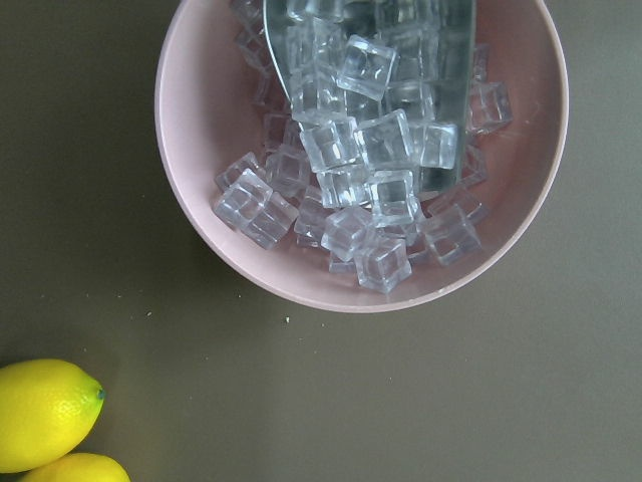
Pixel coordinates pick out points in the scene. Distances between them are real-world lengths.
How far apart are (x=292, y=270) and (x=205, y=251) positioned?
94 mm

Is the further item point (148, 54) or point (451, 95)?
point (148, 54)

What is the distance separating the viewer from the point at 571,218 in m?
0.326

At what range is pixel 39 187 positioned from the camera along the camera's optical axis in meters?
0.330

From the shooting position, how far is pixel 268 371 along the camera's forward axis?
33.7cm

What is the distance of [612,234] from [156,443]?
0.361 meters

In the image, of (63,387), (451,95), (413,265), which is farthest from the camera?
(63,387)

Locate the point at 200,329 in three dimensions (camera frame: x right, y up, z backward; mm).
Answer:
(-88, -65, -335)

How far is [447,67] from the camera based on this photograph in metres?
0.233

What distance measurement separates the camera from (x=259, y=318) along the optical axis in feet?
1.097

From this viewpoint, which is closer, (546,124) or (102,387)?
(546,124)

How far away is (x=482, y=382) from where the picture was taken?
33.5cm

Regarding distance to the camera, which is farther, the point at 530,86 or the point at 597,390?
the point at 597,390

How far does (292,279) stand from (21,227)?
21.5cm

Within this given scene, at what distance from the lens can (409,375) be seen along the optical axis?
33.6 centimetres

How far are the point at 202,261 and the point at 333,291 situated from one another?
122mm

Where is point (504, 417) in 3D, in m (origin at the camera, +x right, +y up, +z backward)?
(0.132, -0.129, -0.337)

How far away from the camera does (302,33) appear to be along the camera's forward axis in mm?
235

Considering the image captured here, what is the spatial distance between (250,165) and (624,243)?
26.6 centimetres

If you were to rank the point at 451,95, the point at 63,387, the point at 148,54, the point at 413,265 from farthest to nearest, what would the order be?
the point at 148,54
the point at 63,387
the point at 413,265
the point at 451,95

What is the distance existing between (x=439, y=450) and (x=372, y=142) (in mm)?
236

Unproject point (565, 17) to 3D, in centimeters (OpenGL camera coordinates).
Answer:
(16.7, 15.2, -31.7)

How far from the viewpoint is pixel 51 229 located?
331 millimetres
